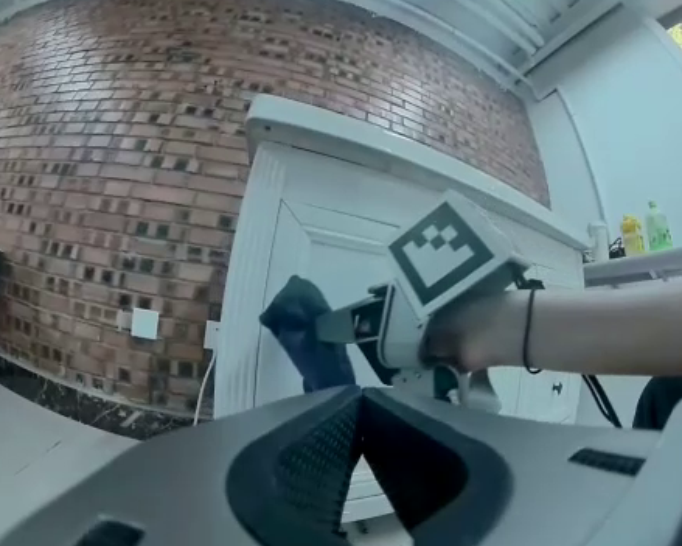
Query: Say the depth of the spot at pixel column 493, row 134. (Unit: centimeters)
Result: Depth: 128 cm.
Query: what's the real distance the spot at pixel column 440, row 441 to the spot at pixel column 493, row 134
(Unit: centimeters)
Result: 188 cm or so.
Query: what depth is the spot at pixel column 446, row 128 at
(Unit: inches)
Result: 45 in from the camera.
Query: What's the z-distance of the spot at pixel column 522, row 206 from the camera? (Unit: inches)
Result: 17 in, roughly.
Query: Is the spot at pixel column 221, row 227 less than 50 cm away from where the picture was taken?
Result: no
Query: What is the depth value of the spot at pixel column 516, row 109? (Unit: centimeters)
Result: 148 cm.
